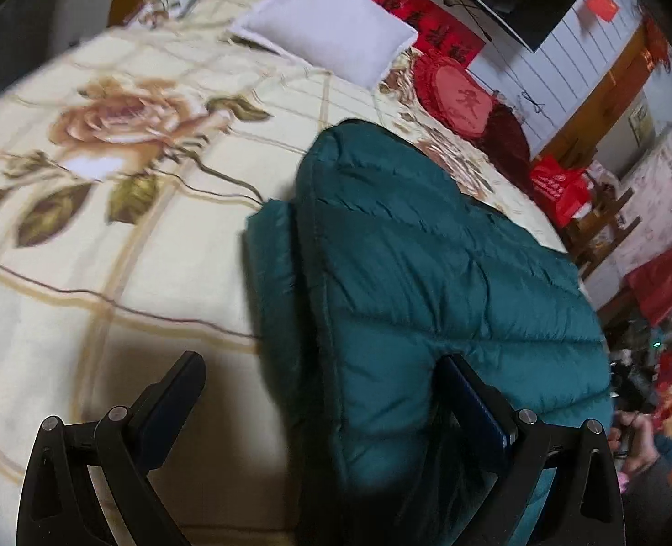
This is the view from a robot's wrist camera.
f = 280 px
> Find the distance between the spot at (190,432) and the camera.
94 mm
> Tell me the distance between the camera and the spot at (214,66).
302 mm
> Find the distance between the spot at (434,443) and the camera.
87 mm
> Can you tell how far the spot at (409,387) is from the camera?
92 mm
> Give the depth of the spot at (361,334) relative to the camera.
92 mm
> Taking depth into account, what's the distance between the spot at (402,432) and the spot at (214,66)?
463 mm
> Check whether the distance from the camera to the spot at (416,363) exceeds 200 mm.
No
